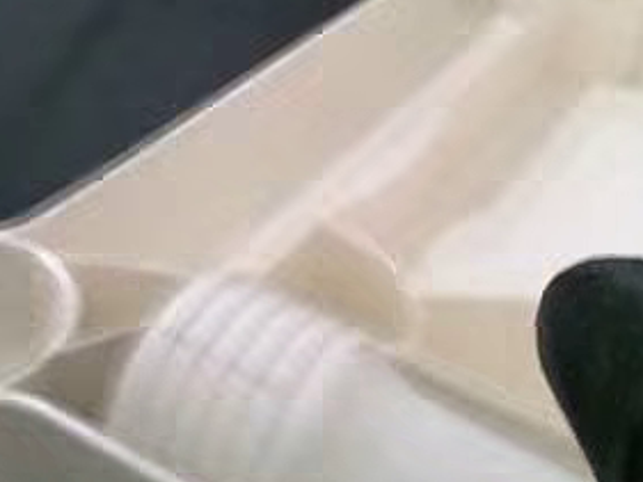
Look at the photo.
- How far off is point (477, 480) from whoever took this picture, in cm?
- Around 15.2 centimeters.
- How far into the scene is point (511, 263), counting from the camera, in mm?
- Roughly 234 millimeters from the viewpoint.
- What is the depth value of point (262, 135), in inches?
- The depth is 9.3 inches.
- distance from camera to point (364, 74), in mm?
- Somewhere near 274 millimeters.
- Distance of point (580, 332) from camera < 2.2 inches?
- No.
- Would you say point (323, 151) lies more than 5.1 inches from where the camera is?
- Yes.
